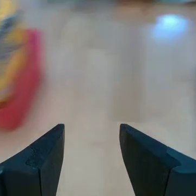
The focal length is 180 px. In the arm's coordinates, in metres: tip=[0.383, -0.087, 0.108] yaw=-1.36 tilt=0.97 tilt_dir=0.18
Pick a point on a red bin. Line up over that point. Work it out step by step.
Red bin: at (21, 86)
Going straight down, the gripper lands at: (80, 174)
Gap right in the picture: about -0.069 m
Gap up in the picture: about 0.083 m
Picture right, in the arm's axes = (cos(yaw), sin(yaw)) = (cos(-1.36), sin(-1.36)) = (0.209, -0.978)
Picture up, in the arm's axes = (-sin(yaw), cos(yaw)) = (0.978, 0.209)
Move = gap right * picture right + gap up * picture up = -0.069 * (0.209, -0.978) + 0.083 * (0.978, 0.209) = (0.067, 0.085) m
Target = tip + move = (0.383, -0.087) + (0.067, 0.085) = (0.450, -0.002) m
Length of the move = sqrt(0.067^2 + 0.085^2) = 0.108 m
Lined up to begin with (within 0.02 m)? 0.108 >= 0.02, so no
